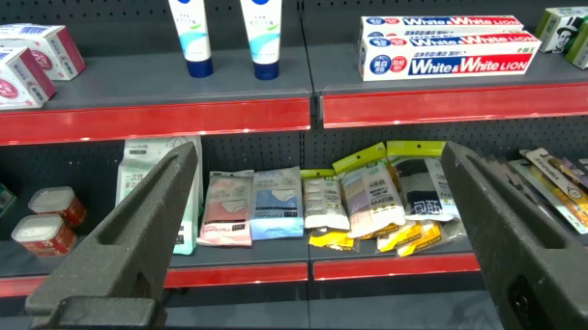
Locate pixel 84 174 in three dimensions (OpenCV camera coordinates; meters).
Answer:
(-0.575, 0.025, 0.891)

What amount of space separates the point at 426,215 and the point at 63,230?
779mm

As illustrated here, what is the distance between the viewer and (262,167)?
2.897 feet

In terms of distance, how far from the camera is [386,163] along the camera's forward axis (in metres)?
0.782

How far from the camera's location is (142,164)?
74.8cm

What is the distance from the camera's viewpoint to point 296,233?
731mm

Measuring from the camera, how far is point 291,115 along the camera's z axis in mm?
401

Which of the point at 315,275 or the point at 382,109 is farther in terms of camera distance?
the point at 315,275

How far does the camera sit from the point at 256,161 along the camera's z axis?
0.871m

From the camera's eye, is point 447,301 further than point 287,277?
Yes

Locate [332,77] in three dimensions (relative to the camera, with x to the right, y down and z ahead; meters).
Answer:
(0.050, -0.115, 0.426)

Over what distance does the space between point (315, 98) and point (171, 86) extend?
0.189 metres

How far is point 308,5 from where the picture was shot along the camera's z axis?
62.0cm

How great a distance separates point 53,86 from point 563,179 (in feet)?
3.525

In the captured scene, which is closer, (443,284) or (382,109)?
(382,109)

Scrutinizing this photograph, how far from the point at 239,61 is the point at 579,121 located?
2.880 feet

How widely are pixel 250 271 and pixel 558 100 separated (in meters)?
0.607

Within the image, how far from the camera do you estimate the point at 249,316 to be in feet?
3.251

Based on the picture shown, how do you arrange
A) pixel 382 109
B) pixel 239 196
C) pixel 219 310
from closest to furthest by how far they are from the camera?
pixel 382 109 → pixel 239 196 → pixel 219 310

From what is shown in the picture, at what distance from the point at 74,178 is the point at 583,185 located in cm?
133.7

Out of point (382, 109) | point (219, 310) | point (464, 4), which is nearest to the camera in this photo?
point (382, 109)

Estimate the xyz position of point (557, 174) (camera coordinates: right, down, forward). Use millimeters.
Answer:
(657, 23, 814)

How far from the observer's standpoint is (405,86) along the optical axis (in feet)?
1.316
